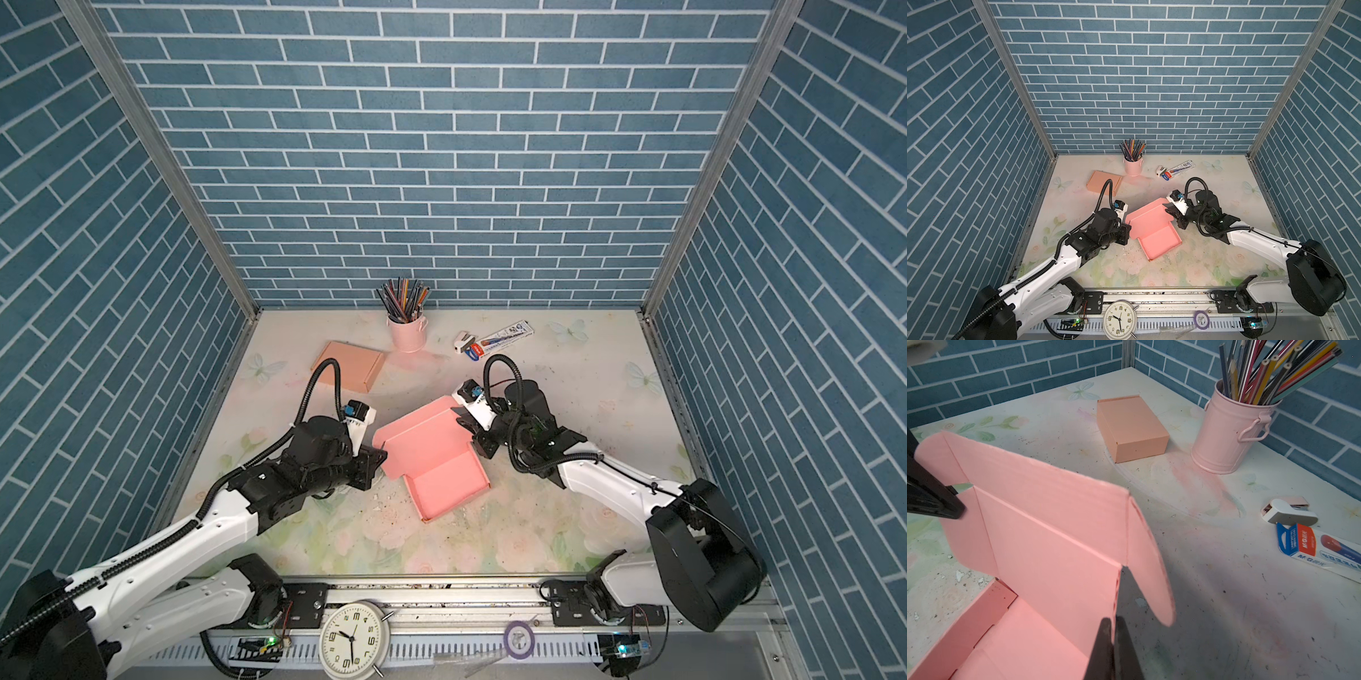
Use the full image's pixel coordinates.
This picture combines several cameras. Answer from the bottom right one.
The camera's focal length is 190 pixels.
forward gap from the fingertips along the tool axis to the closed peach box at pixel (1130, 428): 13.4 in
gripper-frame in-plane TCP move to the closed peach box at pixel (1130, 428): Right: 1.7 in and up: 2.6 in
